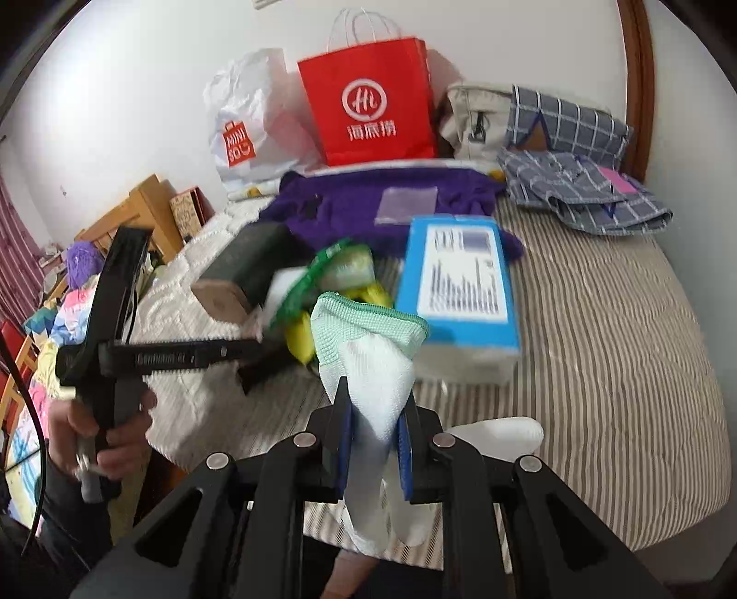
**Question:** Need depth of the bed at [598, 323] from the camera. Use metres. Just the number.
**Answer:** 0.220

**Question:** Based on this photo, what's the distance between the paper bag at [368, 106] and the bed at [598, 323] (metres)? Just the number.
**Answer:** 0.500

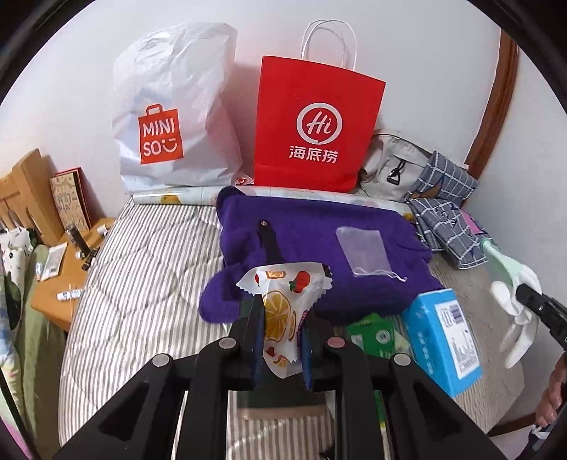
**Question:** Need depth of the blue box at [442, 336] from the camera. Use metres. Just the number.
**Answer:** 0.204

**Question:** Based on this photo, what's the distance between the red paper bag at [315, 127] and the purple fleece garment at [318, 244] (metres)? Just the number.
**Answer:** 0.213

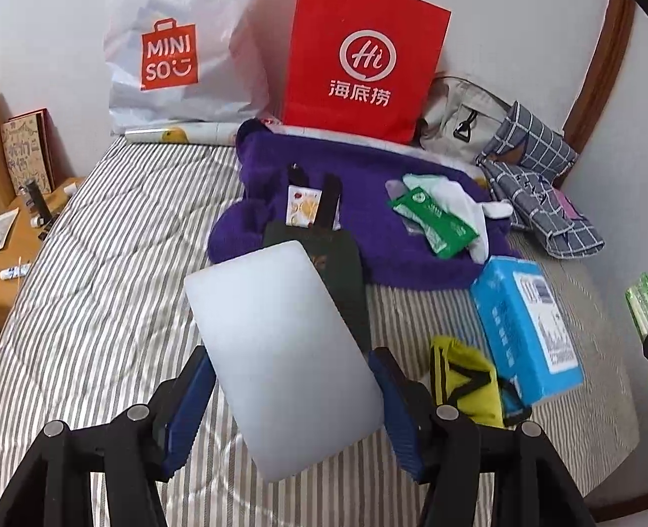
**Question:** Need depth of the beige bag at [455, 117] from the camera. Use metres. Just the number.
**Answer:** 0.472

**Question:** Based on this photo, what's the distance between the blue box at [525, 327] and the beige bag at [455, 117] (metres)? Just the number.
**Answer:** 0.397

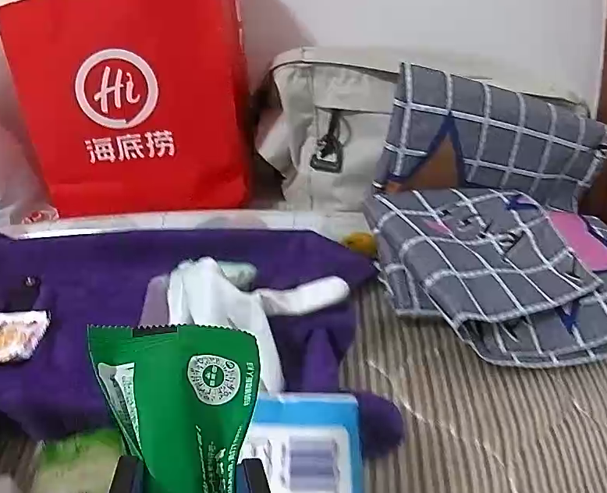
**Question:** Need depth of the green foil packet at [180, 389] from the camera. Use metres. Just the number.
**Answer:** 0.118

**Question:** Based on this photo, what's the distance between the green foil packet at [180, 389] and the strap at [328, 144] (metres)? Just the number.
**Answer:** 0.389

